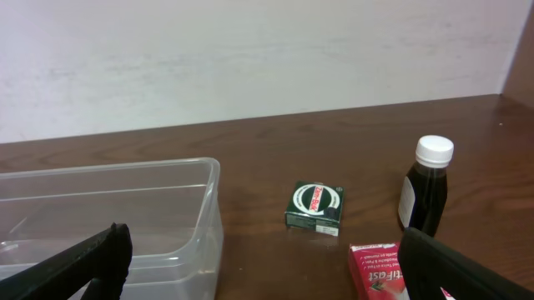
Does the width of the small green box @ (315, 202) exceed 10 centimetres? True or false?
False.
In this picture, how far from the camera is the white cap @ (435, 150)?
Around 24.8 centimetres.
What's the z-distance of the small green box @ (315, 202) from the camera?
Somewhere near 32.3 centimetres.
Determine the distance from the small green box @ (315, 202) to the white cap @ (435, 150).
Just about 13.7 centimetres.
